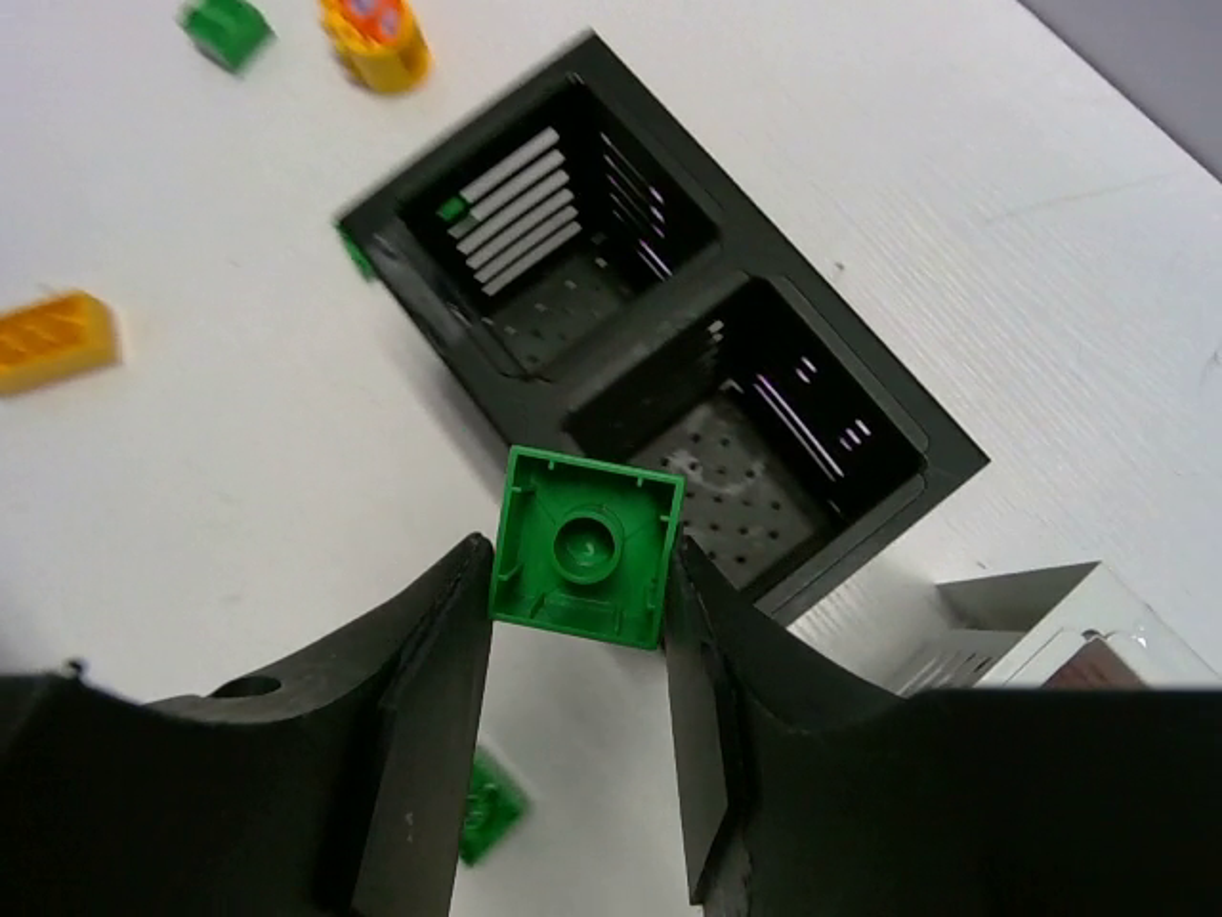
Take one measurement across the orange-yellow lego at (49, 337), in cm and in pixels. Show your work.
Real span ≈ 3.8 cm
Edge pixels: (38, 302), (62, 376)
Span in the image = sqrt((62 - 38)^2 + (376 - 302)^2) = 78 px
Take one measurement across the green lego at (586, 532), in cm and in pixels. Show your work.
Real span ≈ 3.3 cm
Edge pixels: (568, 632), (599, 463)
Span in the image = sqrt((599 - 568)^2 + (632 - 463)^2) = 172 px
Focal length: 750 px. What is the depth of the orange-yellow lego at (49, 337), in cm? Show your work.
Distance = focal length * real span / span in the image = 750 * 3.8 / 78 = 36.5 cm
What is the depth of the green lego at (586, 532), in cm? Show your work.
Distance = focal length * real span / span in the image = 750 * 3.3 / 172 = 14.4 cm
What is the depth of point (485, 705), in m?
0.334
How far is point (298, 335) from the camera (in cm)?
37.6
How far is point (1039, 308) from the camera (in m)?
0.350
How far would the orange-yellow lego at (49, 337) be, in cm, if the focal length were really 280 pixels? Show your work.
Distance = focal length * real span / span in the image = 280 * 3.8 / 78 = 13.6 cm
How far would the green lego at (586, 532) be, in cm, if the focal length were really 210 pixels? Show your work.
Distance = focal length * real span / span in the image = 210 * 3.3 / 172 = 4.0 cm
